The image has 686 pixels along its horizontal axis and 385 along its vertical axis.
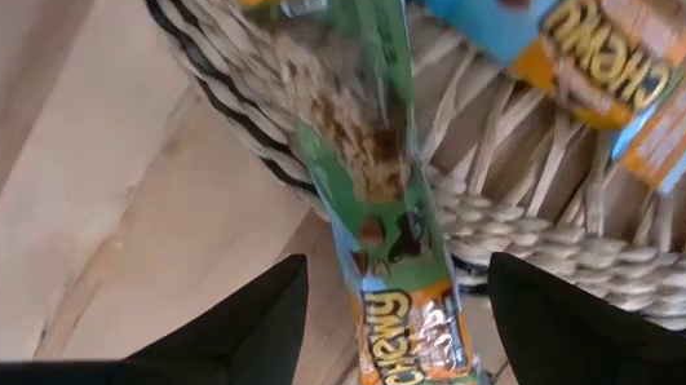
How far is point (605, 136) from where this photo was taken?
0.107 meters

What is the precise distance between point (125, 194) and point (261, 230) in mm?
44

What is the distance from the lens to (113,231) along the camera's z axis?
0.442 feet

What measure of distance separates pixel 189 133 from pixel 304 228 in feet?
0.145

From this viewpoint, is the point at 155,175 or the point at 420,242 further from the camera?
the point at 155,175

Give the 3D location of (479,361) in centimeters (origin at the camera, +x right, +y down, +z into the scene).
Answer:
(4.3, 5.2, 12.9)

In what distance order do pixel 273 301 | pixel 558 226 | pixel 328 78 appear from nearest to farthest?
pixel 273 301, pixel 328 78, pixel 558 226

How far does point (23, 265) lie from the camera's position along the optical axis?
5.53 inches

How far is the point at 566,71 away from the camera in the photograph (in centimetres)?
10.0

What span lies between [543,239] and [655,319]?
4.2 centimetres

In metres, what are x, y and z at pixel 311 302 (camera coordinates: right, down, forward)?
(-0.009, 0.034, 0.132)

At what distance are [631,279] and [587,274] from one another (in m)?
0.013

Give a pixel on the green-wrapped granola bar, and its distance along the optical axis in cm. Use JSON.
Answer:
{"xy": [386, 209], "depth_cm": 10.3}

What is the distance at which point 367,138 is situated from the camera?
9.9cm

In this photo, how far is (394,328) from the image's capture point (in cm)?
11.0

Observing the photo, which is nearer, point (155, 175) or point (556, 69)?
point (556, 69)

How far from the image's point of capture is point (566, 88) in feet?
0.336

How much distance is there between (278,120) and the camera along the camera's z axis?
123 millimetres
